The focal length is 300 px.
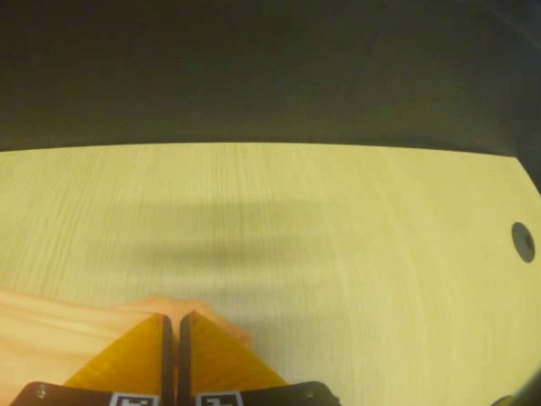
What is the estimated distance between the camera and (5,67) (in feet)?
0.452

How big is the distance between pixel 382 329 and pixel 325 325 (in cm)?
4.9

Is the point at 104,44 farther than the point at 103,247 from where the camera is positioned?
No

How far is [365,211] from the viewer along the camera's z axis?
0.271 meters

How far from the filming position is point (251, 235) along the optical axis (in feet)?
0.763

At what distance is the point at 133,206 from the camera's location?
0.756ft

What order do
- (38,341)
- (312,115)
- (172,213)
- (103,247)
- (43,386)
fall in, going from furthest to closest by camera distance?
(312,115), (172,213), (103,247), (38,341), (43,386)

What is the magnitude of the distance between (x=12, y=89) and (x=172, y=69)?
149 mm

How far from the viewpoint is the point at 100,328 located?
14.8 centimetres

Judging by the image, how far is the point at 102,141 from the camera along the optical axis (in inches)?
10.25

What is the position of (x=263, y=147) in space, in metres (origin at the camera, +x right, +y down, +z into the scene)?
(-0.006, -0.066, 0.307)

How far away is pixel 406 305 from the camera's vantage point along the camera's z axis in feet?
0.682

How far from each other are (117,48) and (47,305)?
0.220 metres

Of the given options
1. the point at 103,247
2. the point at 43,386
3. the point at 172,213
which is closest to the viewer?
the point at 43,386

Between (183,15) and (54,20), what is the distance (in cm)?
9.4

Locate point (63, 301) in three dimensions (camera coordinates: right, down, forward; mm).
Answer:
(-139, 83, 157)

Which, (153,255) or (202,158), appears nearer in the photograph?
(153,255)

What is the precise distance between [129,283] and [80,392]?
0.445 ft

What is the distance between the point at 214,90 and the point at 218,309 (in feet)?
0.636

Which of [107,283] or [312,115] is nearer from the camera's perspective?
[107,283]

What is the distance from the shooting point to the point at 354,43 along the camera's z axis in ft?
0.638

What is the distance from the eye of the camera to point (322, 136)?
12.11 inches

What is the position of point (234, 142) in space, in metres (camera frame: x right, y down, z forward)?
(-0.036, -0.072, 0.298)
